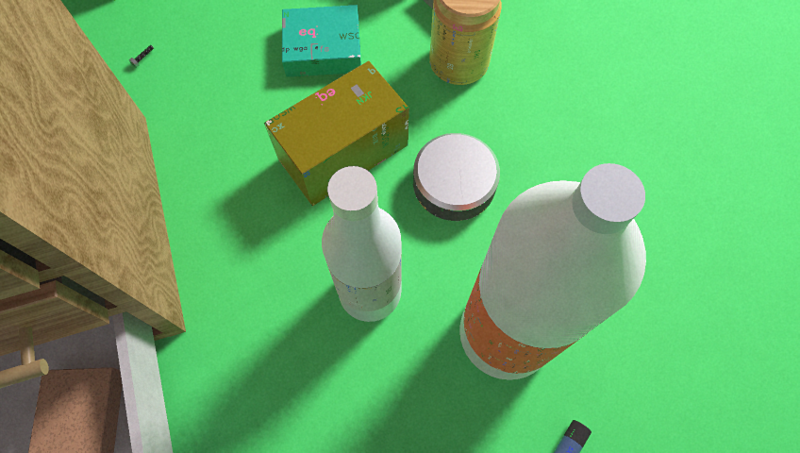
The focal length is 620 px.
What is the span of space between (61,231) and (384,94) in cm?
31.3

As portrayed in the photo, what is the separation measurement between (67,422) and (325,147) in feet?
1.04

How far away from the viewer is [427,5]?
718 millimetres

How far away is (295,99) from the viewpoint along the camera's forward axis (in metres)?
0.67

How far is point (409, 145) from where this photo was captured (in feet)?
2.13

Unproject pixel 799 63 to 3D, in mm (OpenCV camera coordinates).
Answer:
(446, -182, 687)

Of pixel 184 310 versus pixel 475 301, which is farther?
pixel 184 310

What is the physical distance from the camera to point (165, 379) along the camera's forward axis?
0.56 metres

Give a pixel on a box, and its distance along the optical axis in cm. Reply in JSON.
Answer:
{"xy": [340, 129], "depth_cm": 57.2}

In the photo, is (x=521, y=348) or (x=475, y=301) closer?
(x=521, y=348)

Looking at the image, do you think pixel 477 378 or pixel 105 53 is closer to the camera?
pixel 477 378

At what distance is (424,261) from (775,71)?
45.2 centimetres

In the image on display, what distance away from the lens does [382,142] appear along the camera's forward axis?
0.61m

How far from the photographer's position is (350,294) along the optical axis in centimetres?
50.0

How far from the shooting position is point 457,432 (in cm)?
54.4

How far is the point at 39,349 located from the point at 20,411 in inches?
2.09

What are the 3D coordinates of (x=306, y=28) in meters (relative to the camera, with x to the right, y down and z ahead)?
(-0.102, -0.215, 0.671)

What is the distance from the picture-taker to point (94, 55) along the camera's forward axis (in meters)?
0.55

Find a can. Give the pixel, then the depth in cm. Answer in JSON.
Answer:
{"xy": [456, 176], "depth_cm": 59.7}
